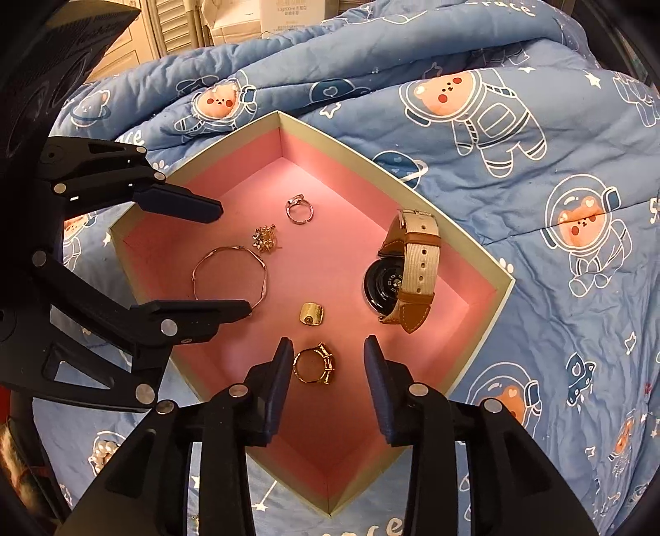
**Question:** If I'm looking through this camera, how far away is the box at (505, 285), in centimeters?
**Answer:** 11.6

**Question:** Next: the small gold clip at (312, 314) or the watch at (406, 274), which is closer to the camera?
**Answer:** watch

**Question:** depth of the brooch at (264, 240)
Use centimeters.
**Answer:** 16.0

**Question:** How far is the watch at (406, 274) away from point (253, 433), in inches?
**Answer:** 3.5

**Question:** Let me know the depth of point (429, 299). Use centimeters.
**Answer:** 11.2

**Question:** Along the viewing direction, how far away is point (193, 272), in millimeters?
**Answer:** 156

